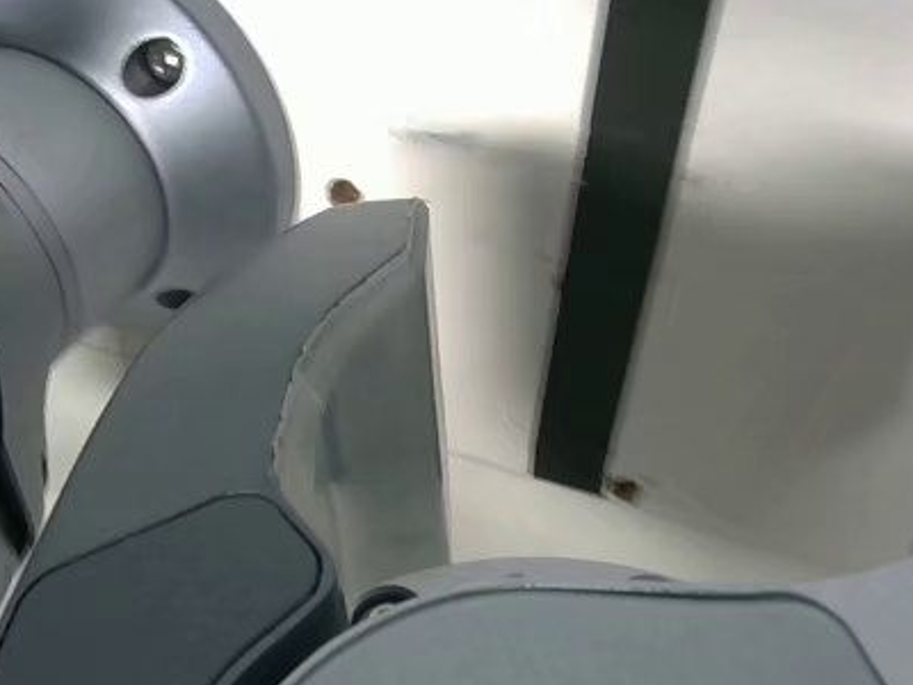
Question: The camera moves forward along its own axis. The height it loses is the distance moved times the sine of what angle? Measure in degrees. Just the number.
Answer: 49

